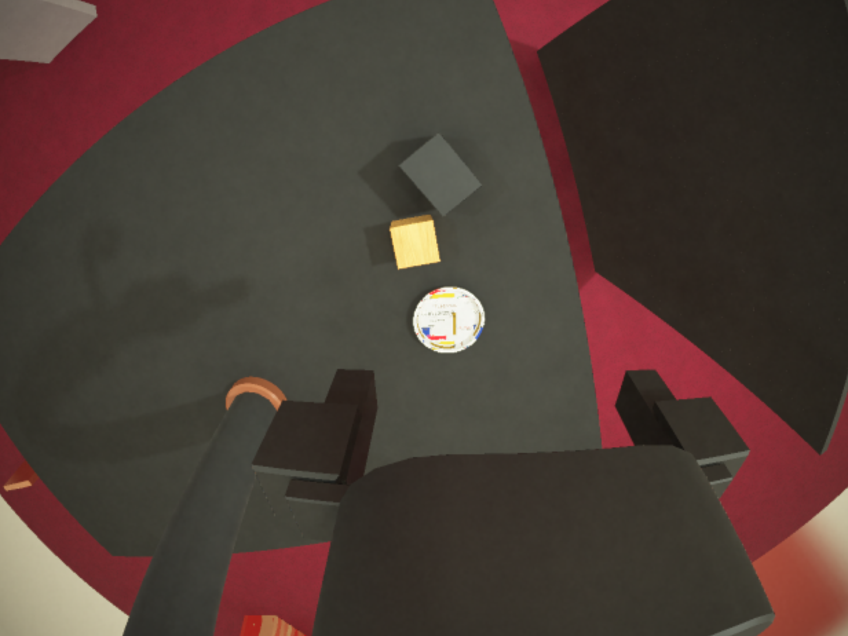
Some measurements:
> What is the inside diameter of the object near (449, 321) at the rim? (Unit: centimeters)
roughly 7.7 centimeters
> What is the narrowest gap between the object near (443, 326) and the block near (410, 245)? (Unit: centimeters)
roughly 4.0 centimeters
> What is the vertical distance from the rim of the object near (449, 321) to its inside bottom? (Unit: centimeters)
roughly 0.9 centimeters
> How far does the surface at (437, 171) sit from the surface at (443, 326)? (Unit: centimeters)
roughly 19.4 centimeters
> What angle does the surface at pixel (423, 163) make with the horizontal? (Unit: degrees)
roughly 0 degrees
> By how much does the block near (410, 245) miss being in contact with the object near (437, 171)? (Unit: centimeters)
roughly 1.0 centimeters
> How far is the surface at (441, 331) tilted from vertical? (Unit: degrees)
roughly 90 degrees
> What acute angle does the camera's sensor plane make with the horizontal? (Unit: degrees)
roughly 23 degrees
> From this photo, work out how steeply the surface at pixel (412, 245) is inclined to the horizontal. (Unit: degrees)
roughly 0 degrees
